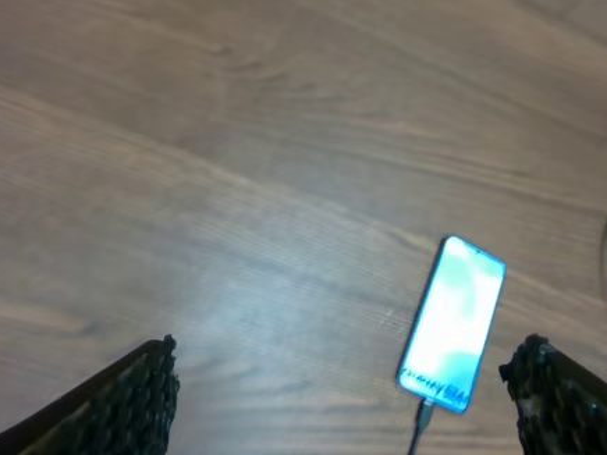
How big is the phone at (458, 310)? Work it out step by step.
Real span ≈ 15.5 cm
Opposite edges: (429, 399), (479, 250)
Span in the image = √((479 - 429)² + (399 - 250)²) = 157 px
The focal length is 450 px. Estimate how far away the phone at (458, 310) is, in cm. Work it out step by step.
Distance = focal length · real span / span in the image = 450 · 15.5 / 157 = 44.4 cm
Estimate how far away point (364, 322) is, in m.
0.422
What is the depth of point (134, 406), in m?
0.078
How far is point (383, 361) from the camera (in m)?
0.418
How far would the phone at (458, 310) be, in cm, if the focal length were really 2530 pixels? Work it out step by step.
Distance = focal length · real span / span in the image = 2530 · 15.5 / 157 = 249.8 cm
